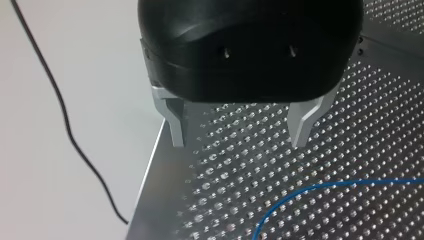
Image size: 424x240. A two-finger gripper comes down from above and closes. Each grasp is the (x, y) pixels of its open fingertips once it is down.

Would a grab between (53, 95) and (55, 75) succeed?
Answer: No

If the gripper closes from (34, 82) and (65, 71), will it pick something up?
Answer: Yes

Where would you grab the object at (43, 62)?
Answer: [[41, 89], [66, 81]]

